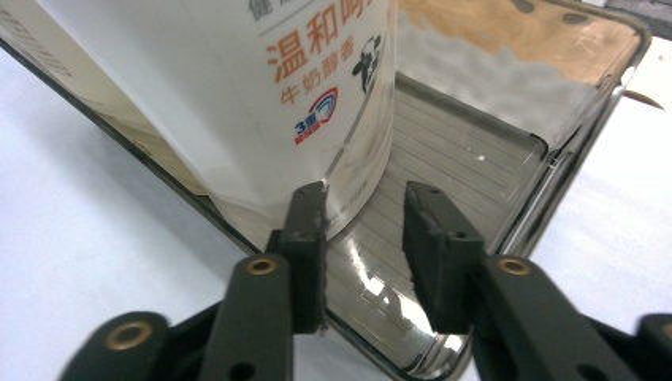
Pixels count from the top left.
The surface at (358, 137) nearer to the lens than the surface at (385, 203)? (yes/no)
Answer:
yes
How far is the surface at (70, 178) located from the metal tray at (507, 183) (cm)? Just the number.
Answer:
26.4
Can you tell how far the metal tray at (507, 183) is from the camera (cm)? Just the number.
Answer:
18.3
